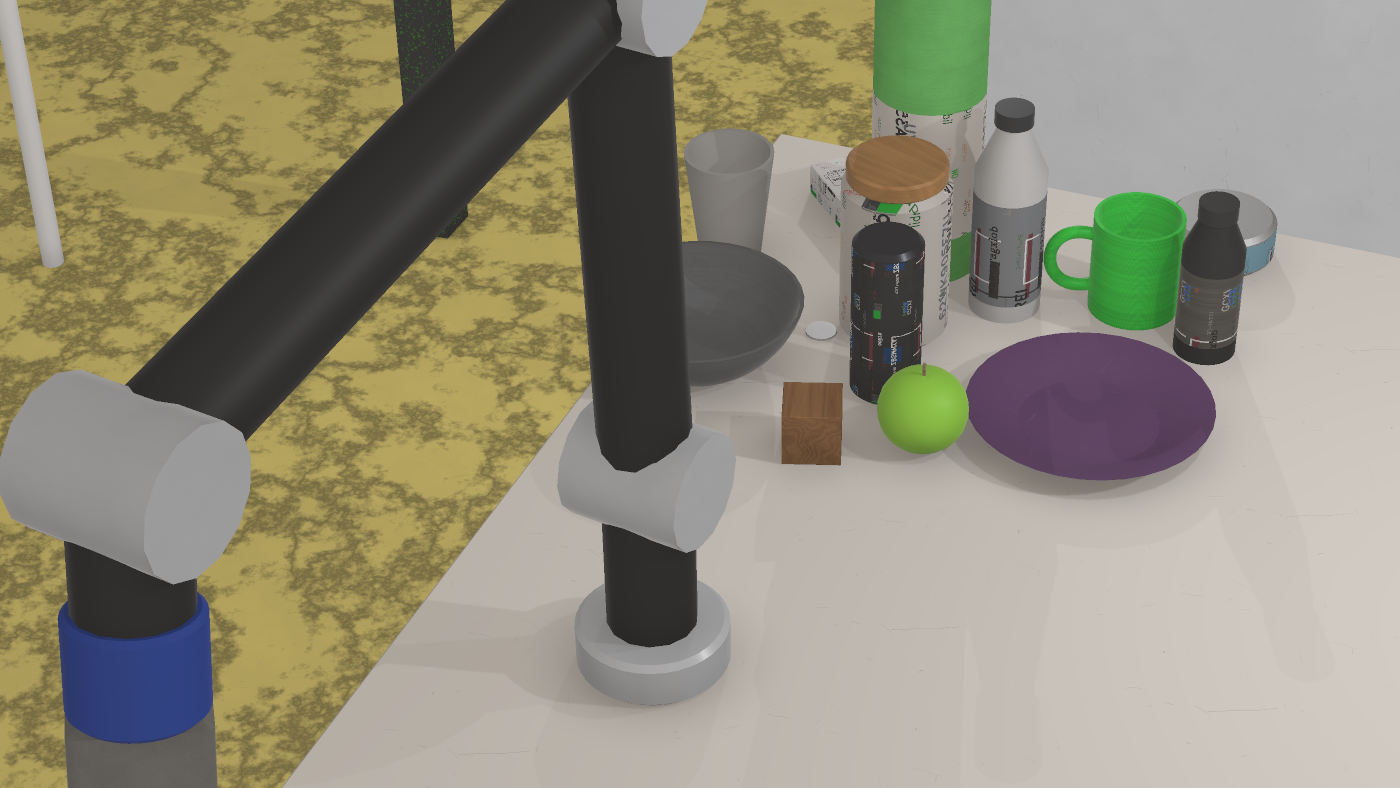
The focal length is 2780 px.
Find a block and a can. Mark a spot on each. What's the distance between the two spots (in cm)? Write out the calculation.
Block: at (811, 423), depth ≈ 199.8 cm
Can: at (885, 305), depth ≈ 201.9 cm
Offset in the image plane ≈ 10.1 cm
Depth offset = 201.9 - 199.8 = 2.1 cm
Straight-line distance = √(offset in the image plane² + depth offset²) = √(10.1² + 2.1²) = 10.3 cm
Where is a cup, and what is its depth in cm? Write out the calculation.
Location: (729, 185)
Edges: (717, 241), (732, 129)
Size in the image = √((732 - 717)² + (241 - 129)²) = 113 px
Actual size ≈ 9.3 cm
Depth = focal length · actual size / size in the image = 2780 · 9.3 / 113 = 228.8 cm
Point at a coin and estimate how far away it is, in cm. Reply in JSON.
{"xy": [821, 330], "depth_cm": 215.4}
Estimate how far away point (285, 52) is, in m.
4.143
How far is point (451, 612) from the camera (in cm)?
189.6
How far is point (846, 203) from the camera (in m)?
2.077
